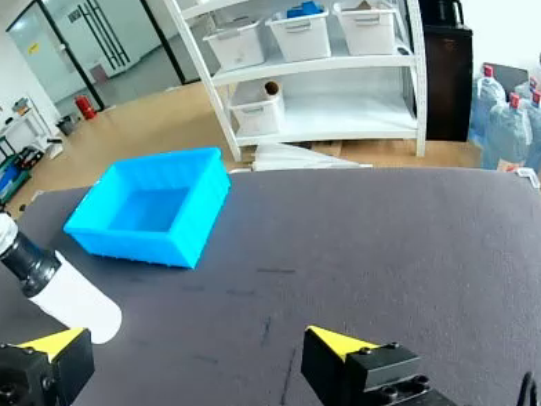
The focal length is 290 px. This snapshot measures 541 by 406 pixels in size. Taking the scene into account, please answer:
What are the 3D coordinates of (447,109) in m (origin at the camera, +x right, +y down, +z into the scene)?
(0.968, -0.504, 1.294)

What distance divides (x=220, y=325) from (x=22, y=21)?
5.362 m

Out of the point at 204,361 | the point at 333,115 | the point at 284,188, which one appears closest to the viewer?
the point at 204,361

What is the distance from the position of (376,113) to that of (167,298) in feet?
5.134

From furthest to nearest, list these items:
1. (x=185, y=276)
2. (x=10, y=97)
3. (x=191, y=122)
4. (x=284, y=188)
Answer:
1. (x=10, y=97)
2. (x=191, y=122)
3. (x=284, y=188)
4. (x=185, y=276)

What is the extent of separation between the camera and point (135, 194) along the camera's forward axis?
0.509 m

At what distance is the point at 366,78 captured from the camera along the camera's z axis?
5.292 feet

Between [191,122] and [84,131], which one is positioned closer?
[191,122]

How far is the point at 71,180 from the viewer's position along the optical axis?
98.16 inches

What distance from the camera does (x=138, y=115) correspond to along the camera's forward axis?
3196 millimetres

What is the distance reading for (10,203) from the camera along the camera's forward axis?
271.1 cm

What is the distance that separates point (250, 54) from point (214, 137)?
0.960 meters

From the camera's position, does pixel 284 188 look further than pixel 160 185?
No

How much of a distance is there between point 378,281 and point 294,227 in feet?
0.419

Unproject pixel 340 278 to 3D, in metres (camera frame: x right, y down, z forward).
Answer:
(0.078, 0.079, 0.306)

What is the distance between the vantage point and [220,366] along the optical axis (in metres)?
0.257

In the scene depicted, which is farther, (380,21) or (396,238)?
(380,21)

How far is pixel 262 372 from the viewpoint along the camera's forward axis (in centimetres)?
24.6

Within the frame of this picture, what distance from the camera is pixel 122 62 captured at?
3.458m

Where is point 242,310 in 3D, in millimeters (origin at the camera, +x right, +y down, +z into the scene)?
(-28, 116, 303)

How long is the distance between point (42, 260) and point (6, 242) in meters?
0.045

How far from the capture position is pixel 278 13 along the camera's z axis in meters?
1.378

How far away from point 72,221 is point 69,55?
4.535m
